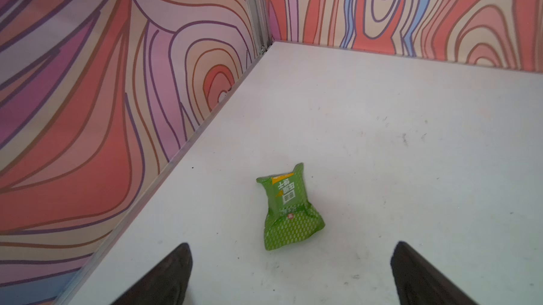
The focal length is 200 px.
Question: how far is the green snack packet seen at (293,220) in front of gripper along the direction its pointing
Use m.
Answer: About 0.106 m.

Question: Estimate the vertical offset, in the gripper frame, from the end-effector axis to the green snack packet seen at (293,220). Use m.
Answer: 0.089 m down.

